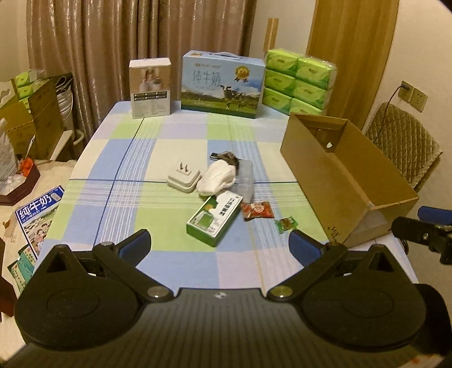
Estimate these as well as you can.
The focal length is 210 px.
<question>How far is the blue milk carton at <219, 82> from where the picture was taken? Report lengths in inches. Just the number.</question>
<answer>25.5</answer>
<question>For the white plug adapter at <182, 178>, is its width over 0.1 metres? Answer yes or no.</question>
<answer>no</answer>
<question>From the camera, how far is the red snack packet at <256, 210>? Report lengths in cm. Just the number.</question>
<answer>40.4</answer>
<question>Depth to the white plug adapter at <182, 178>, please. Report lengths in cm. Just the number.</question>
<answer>43.6</answer>
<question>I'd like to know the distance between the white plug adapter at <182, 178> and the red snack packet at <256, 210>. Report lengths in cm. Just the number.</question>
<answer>16.4</answer>
